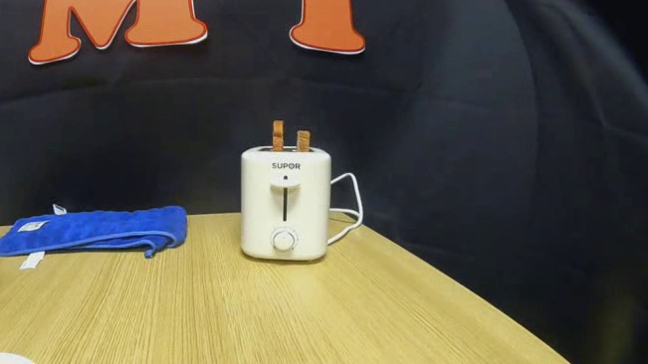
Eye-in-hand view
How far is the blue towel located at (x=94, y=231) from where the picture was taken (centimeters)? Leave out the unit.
42.0
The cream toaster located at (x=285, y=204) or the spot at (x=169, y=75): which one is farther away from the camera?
spot at (x=169, y=75)
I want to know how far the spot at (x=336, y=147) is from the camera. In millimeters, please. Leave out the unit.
704
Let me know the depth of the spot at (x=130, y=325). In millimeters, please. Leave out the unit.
241
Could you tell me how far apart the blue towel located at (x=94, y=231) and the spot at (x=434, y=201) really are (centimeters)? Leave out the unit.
72.3
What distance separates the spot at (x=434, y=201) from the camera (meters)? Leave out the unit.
0.742
